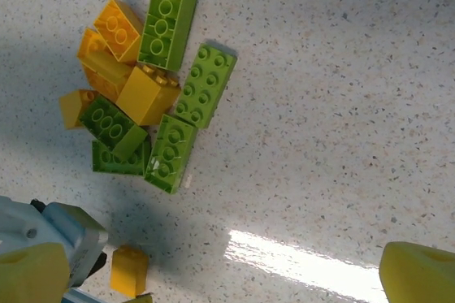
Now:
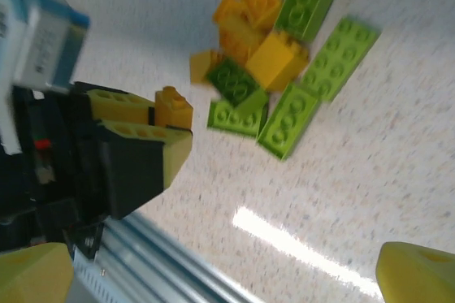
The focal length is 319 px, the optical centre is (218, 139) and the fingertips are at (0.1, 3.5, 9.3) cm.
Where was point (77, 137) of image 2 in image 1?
out of view
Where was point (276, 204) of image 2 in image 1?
[177, 235]
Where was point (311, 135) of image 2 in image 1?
[195, 162]
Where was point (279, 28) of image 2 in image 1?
[142, 61]
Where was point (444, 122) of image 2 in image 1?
[304, 133]
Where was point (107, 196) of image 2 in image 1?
out of view
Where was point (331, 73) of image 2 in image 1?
[200, 100]
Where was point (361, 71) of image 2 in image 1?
[228, 95]
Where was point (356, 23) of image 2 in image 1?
[214, 49]
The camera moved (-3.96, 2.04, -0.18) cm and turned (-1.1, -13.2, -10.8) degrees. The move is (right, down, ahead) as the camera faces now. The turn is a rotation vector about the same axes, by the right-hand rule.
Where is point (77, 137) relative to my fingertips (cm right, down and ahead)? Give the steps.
Match in image 1: out of view, so can't triangulate
Depth by eye ≈ 16.6 cm
Right of the camera = (x − centre x) × depth ÷ focal length = (77 − 218) × 16.6 ÷ 319 = -7.3 cm
Down from the camera = (y − centre y) × depth ÷ focal length = (137 − 139) × 16.6 ÷ 319 = -0.1 cm
Offset = (right, down, depth) − fingertips = (-7.3, -0.1, 16.6) − (0.1, 3.5, 9.3) = (-7.4, -3.6, 7.3) cm
Would closing now pinch that exact spot? no
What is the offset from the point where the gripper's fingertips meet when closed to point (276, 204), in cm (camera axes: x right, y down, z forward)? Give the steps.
Match in image 1: (177, 235)
Lens distortion: small
With the camera's turn undone = (177, 235) rotated by (1.1, 13.2, 10.8) degrees = (234, 225)
Parallax in x = 234 − 276 = -42 px
Pixels from centre = 234 − 218 = 16 px
Depth = (focal length × move right − pixels from centre × move ahead) ÷ parallax = (319 × (-3.96) − 16 × (-0.18)) ÷ (-42) = (-1263.24 − (-2.88)) ÷ (-42) = -1260.36 ÷ (-42) = 30.0 cm
Right of the camera = (x − centre x) × depth ÷ focal length = (276 − 218) × 30.0 ÷ 319 = 5.5 cm
Down from the camera = (y − centre y) × depth ÷ focal length = (204 − 139) × 30.0 ÷ 319 = 6.1 cm
Offset = (right, down, depth) − fingertips = (5.5, 6.1, 30.0) − (0.1, 3.5, 9.3) = (5.4, 2.6, 20.7) cm
Would closing now pinch that exact spot? no
